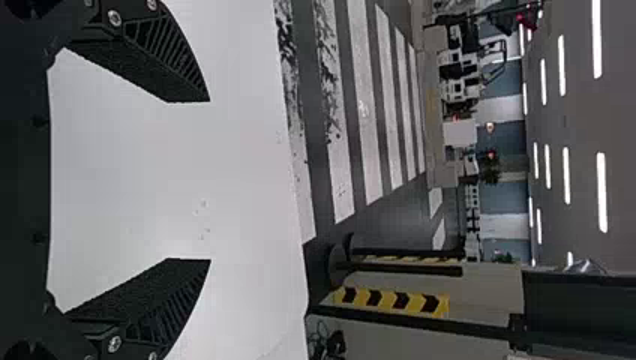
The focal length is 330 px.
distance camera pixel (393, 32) 4.55m.
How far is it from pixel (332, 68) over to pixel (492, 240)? 12.92m.
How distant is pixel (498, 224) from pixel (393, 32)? 11.11m.
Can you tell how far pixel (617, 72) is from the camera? 4.28m.
